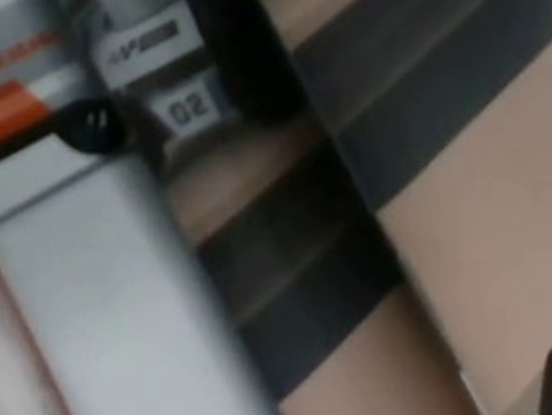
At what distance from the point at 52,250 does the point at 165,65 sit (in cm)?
3.0

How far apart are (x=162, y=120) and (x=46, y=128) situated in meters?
0.018

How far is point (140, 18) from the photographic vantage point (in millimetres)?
154

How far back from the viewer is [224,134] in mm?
164

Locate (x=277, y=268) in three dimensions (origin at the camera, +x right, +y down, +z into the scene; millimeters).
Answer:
(0, 9, 167)

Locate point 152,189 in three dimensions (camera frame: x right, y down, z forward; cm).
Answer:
(-1.6, -0.2, 15.5)

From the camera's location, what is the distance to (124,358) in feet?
0.490

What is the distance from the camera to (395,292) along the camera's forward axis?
18.1 centimetres

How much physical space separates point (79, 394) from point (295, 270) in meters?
0.038

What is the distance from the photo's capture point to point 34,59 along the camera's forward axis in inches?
5.71

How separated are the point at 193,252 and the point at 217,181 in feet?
0.036

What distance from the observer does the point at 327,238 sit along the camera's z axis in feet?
0.569

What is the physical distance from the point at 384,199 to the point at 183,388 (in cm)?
4.4

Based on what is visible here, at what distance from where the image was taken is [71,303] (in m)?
0.146

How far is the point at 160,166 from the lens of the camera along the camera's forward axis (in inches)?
6.14

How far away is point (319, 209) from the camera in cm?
17.3

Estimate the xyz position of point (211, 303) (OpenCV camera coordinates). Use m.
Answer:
(-0.009, 0.013, 0.158)

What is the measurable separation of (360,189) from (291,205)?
0.012 metres
